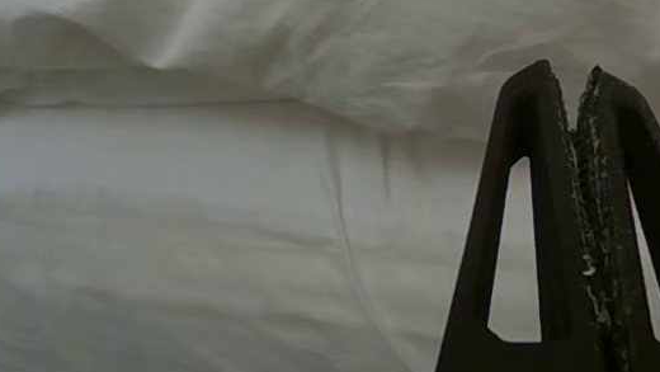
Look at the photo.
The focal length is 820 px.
Could you work out the distance between point (x=149, y=208) and the bare sheet at (x=80, y=281)? Reply in plain English.
roughly 6.7 centimeters
Quick sanity check: the bare sheet at (x=80, y=281) more than 100 centimeters out from the camera?
Nope.
How long would a straight line from point (x=170, y=273) to point (x=95, y=343) be? Reply in plain English.
8.8 centimeters or so.
how far away is point (x=243, y=119) from the camera in this shot
Reply in plain English.
About 46.5 centimeters.
Which one is closer up, point (x=193, y=12) or point (x=166, y=132)? Reply in plain English.
Point (x=193, y=12).
What's the distance from my viewpoint to point (x=149, y=208)? Reply in plain English.
Roughly 47.3 centimeters.
